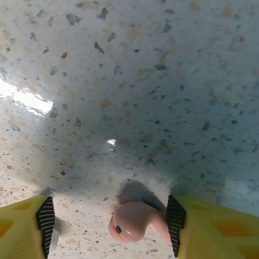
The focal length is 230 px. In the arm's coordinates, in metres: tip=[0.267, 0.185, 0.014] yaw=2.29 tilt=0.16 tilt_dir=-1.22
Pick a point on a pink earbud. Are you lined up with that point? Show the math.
Pink earbud: at (135, 223)
Going straight down, the gripper lands at: (111, 198)
Gap right in the image ≈ 0.011 m
Gap up in the image ≈ -0.004 m
Image right, in the arm's axes = (cos(yaw), sin(yaw)) = (cos(2.29), sin(2.29)) = (-0.659, 0.752)
Image up, in the arm's axes = (-sin(yaw), cos(yaw)) = (-0.752, -0.659)
Move = gap right × image right + gap up × image up = 0.011 × (-0.659, 0.752) + (-0.004) × (-0.752, -0.659) = (-0.004, 0.011) m
Goal = tip + move = (0.267, 0.185) + (-0.004, 0.011) = (0.263, 0.196) m
Length of the move = √((-0.004)² + 0.011²) = 0.012 m
Lined up (within 0.02 m)? 0.012 < 0.02, so yes
